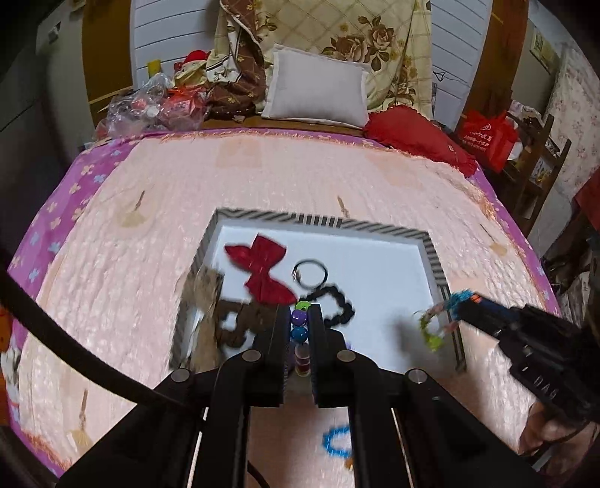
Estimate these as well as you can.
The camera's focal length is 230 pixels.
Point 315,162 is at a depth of 19.1 inches.
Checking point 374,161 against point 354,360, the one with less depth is point 354,360.
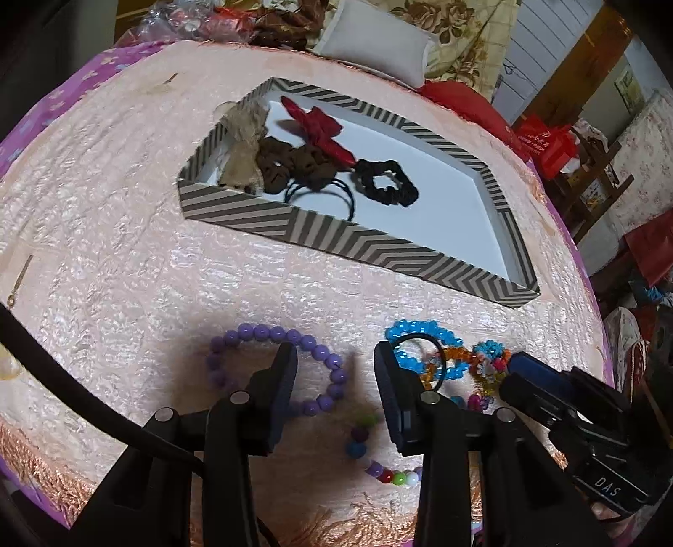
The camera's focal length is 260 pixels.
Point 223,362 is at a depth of 5.0 inches.
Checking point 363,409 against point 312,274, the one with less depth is point 363,409.
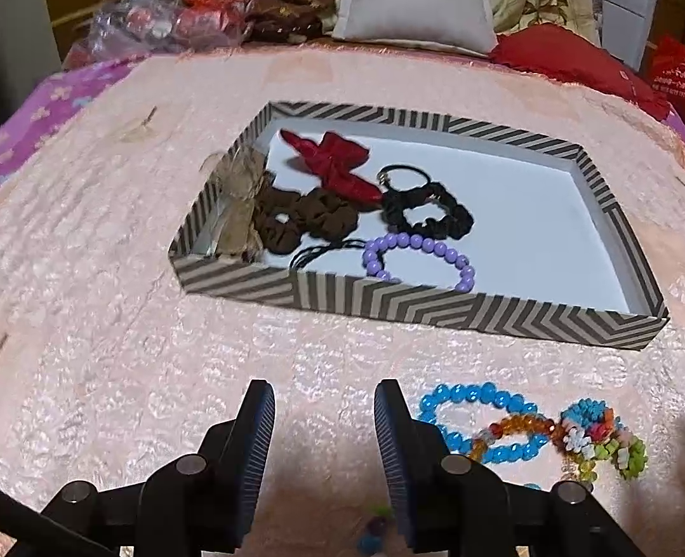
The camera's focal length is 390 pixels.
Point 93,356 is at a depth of 8.1 inches.
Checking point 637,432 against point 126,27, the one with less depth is point 637,432.
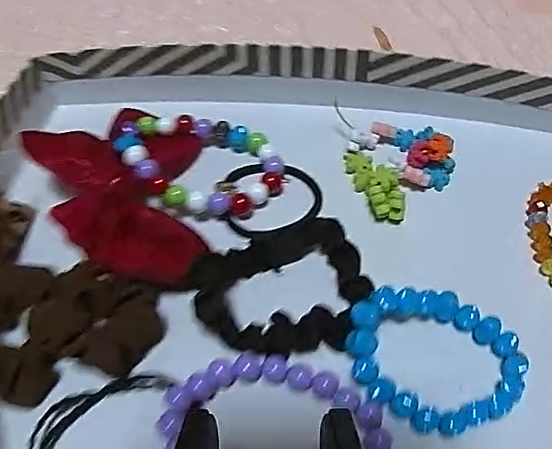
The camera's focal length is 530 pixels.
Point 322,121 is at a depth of 10.6 inches.
